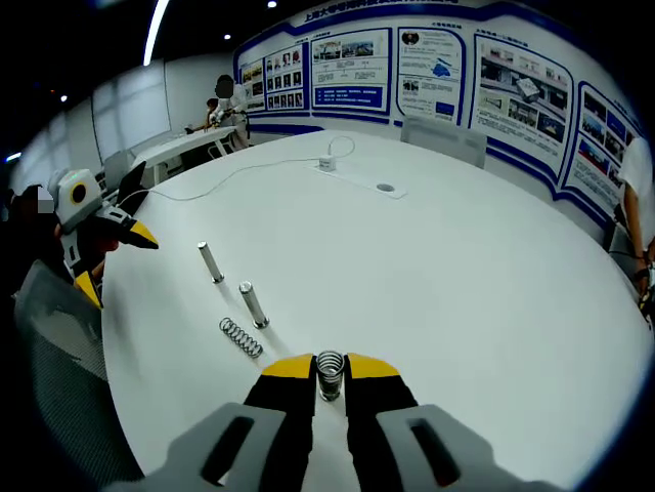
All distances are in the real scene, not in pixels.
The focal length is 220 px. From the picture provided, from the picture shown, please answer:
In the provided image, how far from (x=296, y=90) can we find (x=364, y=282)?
3318 mm

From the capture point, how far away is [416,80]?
4.757 ft

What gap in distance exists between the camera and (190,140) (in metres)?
1.55

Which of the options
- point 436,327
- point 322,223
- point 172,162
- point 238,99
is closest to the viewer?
point 436,327

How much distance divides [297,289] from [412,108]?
2220 mm

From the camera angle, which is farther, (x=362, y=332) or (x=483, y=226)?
(x=483, y=226)

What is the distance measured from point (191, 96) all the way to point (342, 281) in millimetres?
4942

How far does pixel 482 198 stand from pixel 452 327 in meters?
0.44

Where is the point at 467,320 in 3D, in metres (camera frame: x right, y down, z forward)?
(0.154, 0.075, 0.202)

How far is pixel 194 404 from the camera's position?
130 millimetres

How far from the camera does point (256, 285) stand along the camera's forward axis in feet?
0.80

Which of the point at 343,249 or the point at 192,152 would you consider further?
the point at 192,152

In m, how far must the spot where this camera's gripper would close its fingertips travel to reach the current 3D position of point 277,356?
0.08

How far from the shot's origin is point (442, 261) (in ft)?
0.90

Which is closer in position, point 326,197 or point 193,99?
point 326,197

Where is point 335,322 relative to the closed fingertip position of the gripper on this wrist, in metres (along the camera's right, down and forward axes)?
(0.000, 0.007, 0.083)

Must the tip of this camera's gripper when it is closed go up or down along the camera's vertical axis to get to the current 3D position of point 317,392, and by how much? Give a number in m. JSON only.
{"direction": "down", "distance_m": 0.054}

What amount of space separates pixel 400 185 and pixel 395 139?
6.400ft

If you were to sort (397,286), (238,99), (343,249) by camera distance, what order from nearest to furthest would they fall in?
(397,286)
(343,249)
(238,99)

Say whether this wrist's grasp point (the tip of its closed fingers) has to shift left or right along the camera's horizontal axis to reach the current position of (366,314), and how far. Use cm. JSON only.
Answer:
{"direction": "right", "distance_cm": 3.3}

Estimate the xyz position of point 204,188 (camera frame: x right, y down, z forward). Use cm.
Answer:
(-34.2, -17.7, 49.0)

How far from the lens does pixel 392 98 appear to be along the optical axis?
174.7 cm

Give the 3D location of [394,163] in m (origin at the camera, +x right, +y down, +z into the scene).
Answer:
(0.195, -0.278, 0.606)

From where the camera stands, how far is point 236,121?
2.02m

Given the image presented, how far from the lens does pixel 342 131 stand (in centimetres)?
105.7

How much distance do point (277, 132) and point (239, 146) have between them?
1.32m

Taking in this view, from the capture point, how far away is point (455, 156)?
32.02 inches
